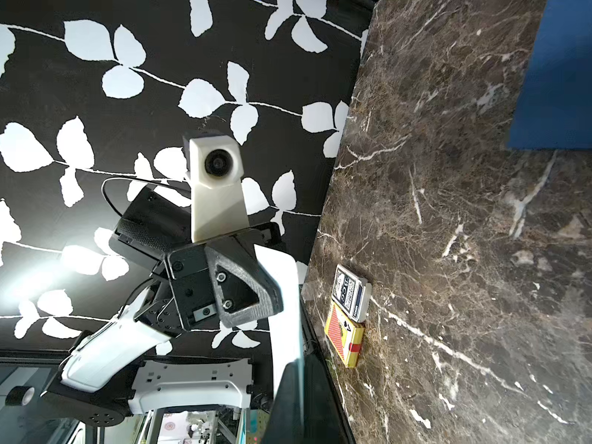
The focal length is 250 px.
quick check: the point at (573, 194) or the point at (14, 291) closer to cam?
=> point at (573, 194)
What's the depth to the point at (61, 153) (mm)?
=> 586
Compared with the point at (105, 121), is the point at (506, 85) closer to the camera?
=> Yes.
